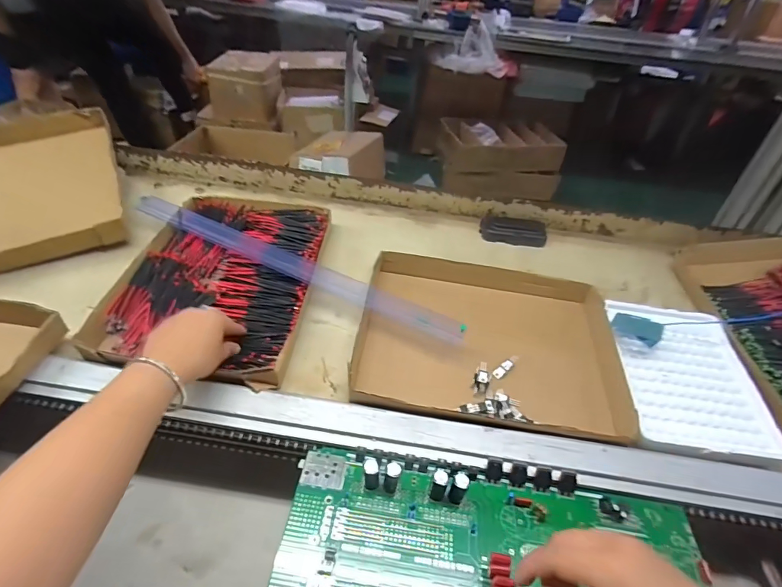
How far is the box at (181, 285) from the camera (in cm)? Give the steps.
Edges: (75, 334), (285, 373)
Real span ~ 28.8 cm
Span in the image = sqrt((285 - 75)**2 + (373 - 334)**2) = 214 px
Focal length ~ 420 px
Distance from the camera = focal length * real span / span in the image = 420 * 28.8 / 214 = 56.5 cm
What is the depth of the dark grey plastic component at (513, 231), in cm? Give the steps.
Edges: (480, 227), (546, 235)
Real span ~ 11.3 cm
Span in the image = sqrt((546 - 480)**2 + (235 - 227)**2) = 66 px
Distance from the camera = focal length * real span / span in the image = 420 * 11.3 / 66 = 71.9 cm
